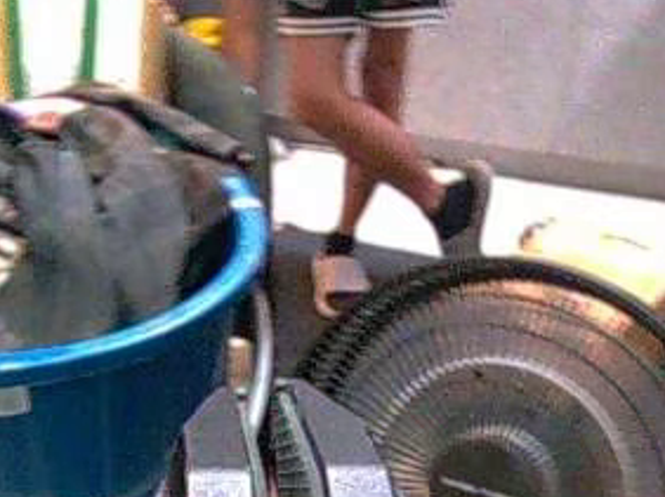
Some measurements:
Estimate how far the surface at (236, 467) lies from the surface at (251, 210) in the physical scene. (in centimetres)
48.7 cm.
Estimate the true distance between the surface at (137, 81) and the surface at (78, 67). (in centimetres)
4.6 cm.
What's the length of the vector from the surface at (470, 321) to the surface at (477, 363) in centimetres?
3.0 cm.
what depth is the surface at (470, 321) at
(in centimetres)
68.6 cm.
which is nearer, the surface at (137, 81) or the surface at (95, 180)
The surface at (95, 180).
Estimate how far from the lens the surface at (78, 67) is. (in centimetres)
69.8 cm.
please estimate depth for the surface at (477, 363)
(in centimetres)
68.2 cm.
